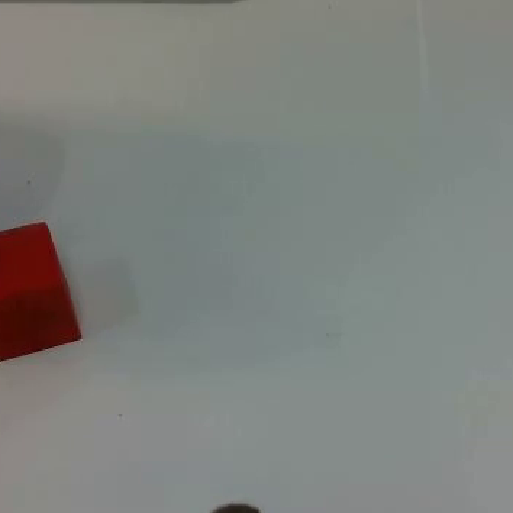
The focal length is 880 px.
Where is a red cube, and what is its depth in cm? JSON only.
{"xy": [21, 305], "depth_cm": 46.0}
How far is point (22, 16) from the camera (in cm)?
70.8
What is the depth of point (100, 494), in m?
0.433
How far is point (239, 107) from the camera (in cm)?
63.0
